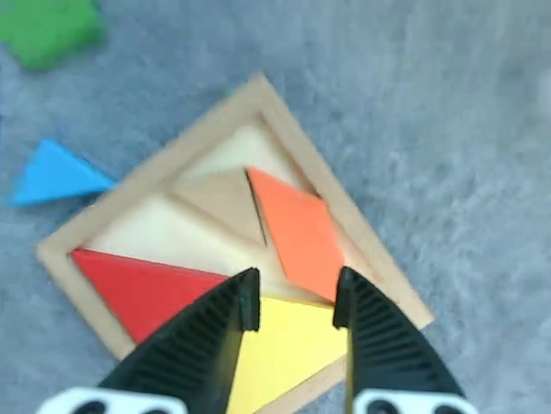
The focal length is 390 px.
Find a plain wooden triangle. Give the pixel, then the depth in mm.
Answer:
(225, 201), 163 mm

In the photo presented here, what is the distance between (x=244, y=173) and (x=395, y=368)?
0.325 ft

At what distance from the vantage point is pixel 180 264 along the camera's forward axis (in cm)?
16.8

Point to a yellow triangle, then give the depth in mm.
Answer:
(284, 341), 162 mm

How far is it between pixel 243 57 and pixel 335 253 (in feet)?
0.294

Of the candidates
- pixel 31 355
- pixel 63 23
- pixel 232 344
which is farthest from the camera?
pixel 31 355

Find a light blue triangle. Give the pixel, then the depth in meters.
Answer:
(56, 172), 0.160 meters

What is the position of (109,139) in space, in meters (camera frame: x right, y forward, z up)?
(-0.075, 0.167, 0.029)

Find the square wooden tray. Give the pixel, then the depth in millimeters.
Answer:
(274, 109), 155 millimeters

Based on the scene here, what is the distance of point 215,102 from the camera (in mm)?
164

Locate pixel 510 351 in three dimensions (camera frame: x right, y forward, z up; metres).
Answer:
(0.097, 0.168, -0.062)

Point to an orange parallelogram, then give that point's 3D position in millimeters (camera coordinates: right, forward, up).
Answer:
(301, 228), at (7, 158, -8)

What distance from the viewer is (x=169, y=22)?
16.1 centimetres

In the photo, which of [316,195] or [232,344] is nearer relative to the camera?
[232,344]

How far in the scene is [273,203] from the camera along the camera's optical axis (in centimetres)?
15.8

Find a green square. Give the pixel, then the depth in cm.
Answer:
[47,26], 15.4 cm

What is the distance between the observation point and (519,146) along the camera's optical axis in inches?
6.36

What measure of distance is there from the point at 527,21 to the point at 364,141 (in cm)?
8.1

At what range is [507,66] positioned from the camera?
0.521ft

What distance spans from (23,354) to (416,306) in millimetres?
176

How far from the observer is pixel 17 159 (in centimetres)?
17.0

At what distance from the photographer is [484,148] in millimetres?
162

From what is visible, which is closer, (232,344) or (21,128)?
(232,344)
